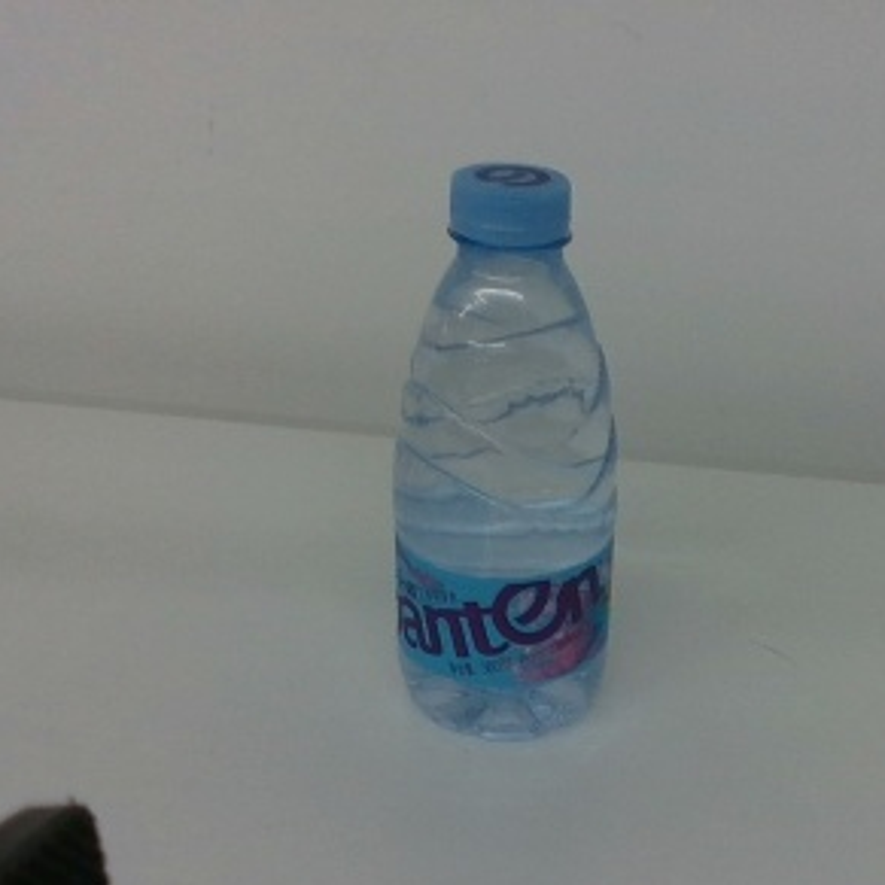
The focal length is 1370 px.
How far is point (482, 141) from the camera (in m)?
0.57
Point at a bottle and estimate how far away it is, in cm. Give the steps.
Pixel: (503, 460)
Edges: (506, 165), (506, 737)
Apparent span = 737 - 165 = 572 px
True span: about 16.3 cm
Depth = focal length * true span / apparent span = 1370 * 16.3 / 572 = 39.0 cm
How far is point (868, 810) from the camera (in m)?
0.40
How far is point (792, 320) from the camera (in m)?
0.60
